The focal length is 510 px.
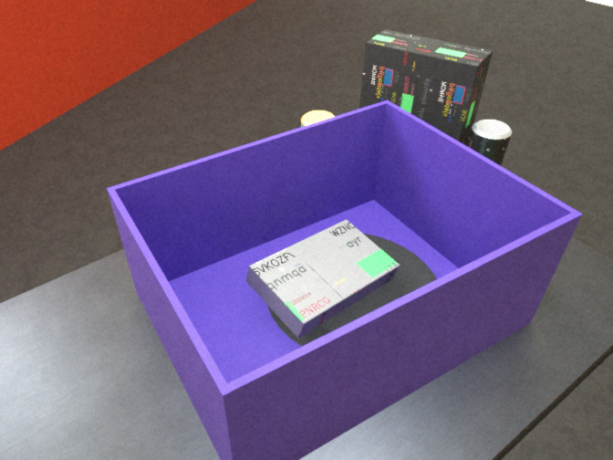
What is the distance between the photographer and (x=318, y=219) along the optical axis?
774 mm

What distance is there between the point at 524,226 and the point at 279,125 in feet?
7.829

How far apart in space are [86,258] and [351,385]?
1.806 metres

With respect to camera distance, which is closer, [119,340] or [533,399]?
[533,399]

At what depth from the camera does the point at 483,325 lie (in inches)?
22.09

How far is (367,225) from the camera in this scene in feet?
2.531

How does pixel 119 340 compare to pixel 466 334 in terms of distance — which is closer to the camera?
pixel 466 334

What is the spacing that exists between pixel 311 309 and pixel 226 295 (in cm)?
13.9

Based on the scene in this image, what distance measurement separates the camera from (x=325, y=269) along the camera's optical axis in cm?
62.4

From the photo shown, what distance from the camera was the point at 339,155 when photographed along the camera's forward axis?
720 millimetres

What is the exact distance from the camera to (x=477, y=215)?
0.643m

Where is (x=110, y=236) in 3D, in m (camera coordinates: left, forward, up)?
(0.839, 2.115, -0.029)

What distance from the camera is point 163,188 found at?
0.585 m

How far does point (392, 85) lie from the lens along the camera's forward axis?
0.762 metres

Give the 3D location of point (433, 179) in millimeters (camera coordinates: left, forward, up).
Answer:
(-168, 687, 67)

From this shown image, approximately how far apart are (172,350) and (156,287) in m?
0.091

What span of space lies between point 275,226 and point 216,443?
328mm

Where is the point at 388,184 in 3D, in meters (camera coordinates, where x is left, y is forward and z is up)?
(-0.122, 0.776, 0.068)

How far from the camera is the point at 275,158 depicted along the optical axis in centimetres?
65.5

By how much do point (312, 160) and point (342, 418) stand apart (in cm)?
34.2
